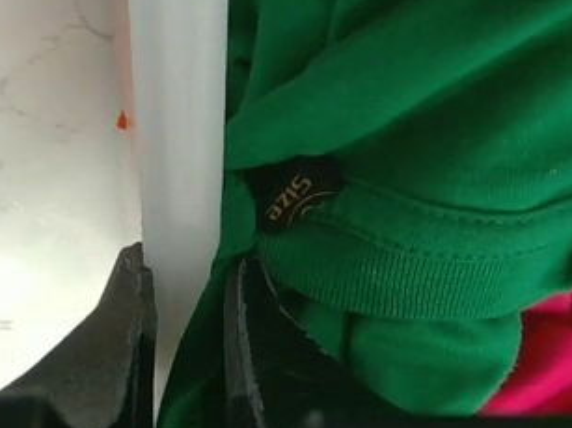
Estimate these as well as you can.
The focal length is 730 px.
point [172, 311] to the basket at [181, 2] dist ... 0.056 meters
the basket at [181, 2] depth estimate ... 0.107 meters
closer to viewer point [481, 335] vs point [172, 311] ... point [172, 311]
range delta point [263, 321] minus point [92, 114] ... -0.125 meters
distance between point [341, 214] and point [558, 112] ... 0.043 meters
